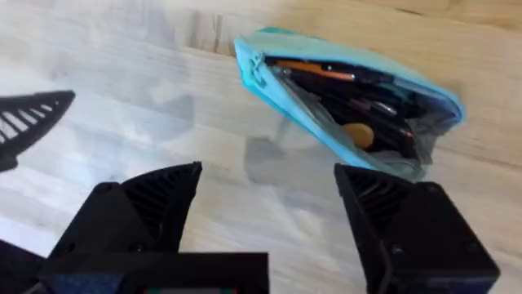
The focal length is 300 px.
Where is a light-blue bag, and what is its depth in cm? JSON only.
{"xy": [272, 42], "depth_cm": 28.4}
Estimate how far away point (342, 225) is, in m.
0.36
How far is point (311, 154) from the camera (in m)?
0.36
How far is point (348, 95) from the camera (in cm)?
30.7
